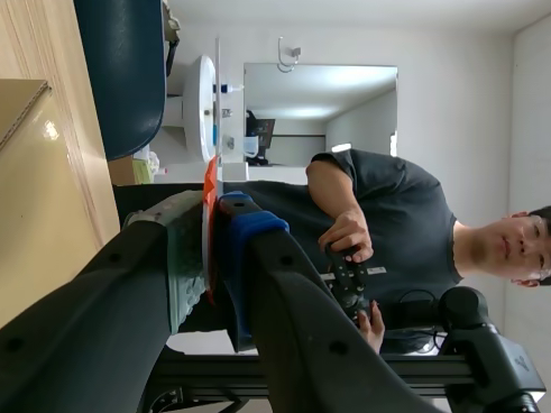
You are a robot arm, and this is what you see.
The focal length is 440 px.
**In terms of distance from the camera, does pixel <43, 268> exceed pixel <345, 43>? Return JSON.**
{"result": false}

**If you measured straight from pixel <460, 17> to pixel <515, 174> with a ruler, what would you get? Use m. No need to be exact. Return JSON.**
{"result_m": 1.0}

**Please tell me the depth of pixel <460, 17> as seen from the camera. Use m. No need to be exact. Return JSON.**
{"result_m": 2.5}

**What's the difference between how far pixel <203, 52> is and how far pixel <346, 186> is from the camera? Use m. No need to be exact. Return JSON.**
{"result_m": 1.6}

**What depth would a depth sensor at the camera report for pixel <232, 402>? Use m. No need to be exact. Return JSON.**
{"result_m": 0.9}

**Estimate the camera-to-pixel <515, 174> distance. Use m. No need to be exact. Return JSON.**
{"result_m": 2.7}

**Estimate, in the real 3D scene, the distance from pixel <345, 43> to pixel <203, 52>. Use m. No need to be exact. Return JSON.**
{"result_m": 0.9}

